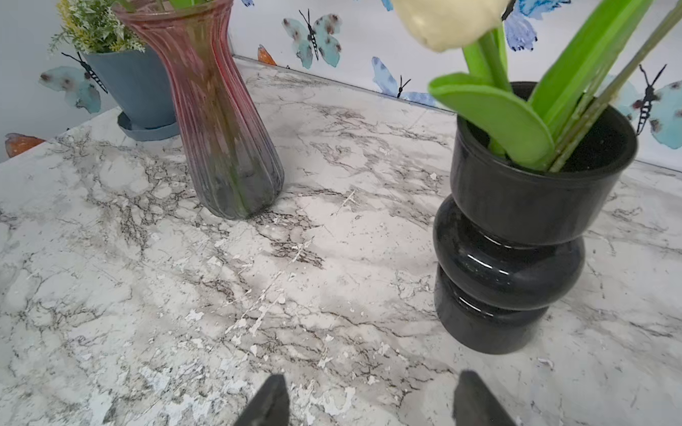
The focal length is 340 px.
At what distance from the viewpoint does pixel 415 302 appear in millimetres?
319

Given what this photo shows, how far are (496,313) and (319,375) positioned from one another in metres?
0.147

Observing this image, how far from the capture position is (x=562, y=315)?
293 millimetres

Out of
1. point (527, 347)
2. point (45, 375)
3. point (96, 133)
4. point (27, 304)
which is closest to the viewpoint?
point (527, 347)

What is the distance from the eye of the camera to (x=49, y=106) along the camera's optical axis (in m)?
0.629

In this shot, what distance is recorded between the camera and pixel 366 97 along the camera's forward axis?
0.592 metres

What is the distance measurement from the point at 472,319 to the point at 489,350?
0.037m

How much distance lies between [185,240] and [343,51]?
0.429 meters

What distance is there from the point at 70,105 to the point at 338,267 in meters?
0.623

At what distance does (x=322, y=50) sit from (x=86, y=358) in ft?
1.872

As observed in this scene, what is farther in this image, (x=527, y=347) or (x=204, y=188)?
(x=204, y=188)

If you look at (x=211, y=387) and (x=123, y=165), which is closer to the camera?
(x=211, y=387)

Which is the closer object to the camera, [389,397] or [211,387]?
[389,397]

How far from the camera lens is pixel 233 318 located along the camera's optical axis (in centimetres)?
33.0

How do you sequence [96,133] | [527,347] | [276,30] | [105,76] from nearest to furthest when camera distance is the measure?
[527,347], [105,76], [96,133], [276,30]

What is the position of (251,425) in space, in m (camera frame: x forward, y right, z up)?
(0.078, -0.019, -0.043)

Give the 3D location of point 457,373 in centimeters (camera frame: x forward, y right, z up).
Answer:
(27.3, 9.4, -12.0)

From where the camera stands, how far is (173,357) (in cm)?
31.1

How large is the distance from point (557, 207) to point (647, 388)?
195 mm

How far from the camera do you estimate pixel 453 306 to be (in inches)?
10.52

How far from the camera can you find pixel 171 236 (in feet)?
1.347

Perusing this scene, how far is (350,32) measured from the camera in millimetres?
602

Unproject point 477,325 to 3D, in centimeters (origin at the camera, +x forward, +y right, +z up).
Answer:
(25.8, 10.6, -8.0)
